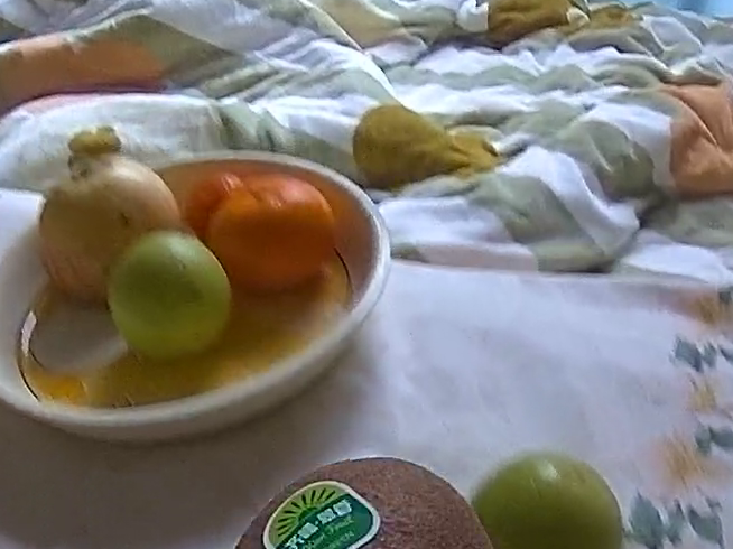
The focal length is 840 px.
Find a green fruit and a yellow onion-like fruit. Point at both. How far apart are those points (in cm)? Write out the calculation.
Green fruit: pixel (168, 294), depth ≈ 33.2 cm
Yellow onion-like fruit: pixel (107, 221), depth ≈ 36.2 cm
Difference in the image plane ≈ 5.3 cm
Depth difference = 36.2 - 33.2 = 3.0 cm
Straight-line distance = √(difference in the image plane² + depth difference²) = √(5.3² + 3.0²) = 6.1 cm
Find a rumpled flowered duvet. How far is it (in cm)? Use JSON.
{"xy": [566, 81], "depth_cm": 92.8}
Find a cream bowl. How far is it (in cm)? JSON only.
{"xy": [163, 422], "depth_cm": 29.8}
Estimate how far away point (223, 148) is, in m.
0.841
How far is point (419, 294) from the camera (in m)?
0.393
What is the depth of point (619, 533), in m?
0.243
